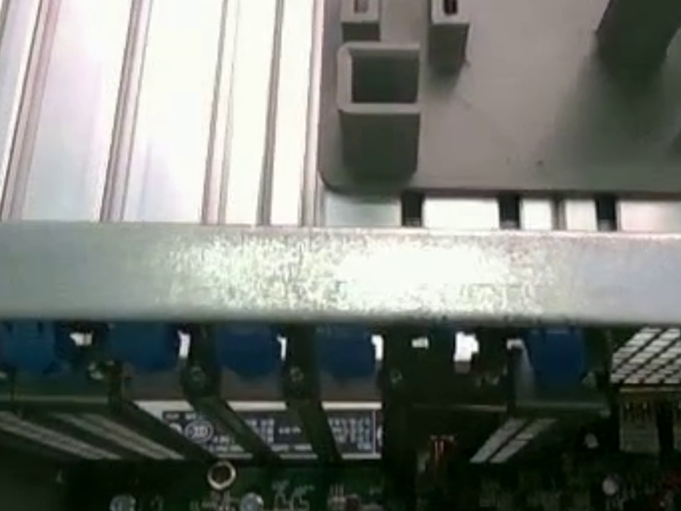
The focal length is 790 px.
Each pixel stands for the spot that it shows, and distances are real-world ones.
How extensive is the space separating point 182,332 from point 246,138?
181 mm

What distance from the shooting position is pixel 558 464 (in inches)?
10.13

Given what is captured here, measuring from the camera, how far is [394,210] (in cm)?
31.7

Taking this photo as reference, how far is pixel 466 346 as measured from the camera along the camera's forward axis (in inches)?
6.39

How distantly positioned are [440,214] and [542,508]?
0.401 feet

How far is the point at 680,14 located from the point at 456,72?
0.304ft

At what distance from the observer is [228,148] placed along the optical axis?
33.3 centimetres

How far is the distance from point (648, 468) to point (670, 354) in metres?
0.07

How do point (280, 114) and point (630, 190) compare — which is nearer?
point (630, 190)

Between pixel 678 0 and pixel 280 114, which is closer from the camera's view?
pixel 678 0

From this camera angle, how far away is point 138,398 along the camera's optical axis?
0.564 ft

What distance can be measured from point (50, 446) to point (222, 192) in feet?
0.43

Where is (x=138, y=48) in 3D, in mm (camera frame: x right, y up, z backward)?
(-86, 89, -353)

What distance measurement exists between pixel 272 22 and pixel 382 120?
97mm

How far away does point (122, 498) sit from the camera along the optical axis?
0.854 feet

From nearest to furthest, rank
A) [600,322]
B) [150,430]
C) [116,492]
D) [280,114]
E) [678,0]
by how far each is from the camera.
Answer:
[600,322]
[150,430]
[116,492]
[678,0]
[280,114]

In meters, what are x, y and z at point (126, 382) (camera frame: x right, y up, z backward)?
(-0.044, -0.027, -0.168)

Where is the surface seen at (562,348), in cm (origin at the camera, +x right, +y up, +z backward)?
(4.4, -1.8, -15.1)

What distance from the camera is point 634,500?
0.25m

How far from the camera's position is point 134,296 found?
12.8cm

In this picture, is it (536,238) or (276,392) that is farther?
(276,392)

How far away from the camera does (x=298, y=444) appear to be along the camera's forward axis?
23.7 centimetres

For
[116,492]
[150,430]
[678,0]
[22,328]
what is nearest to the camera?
[22,328]
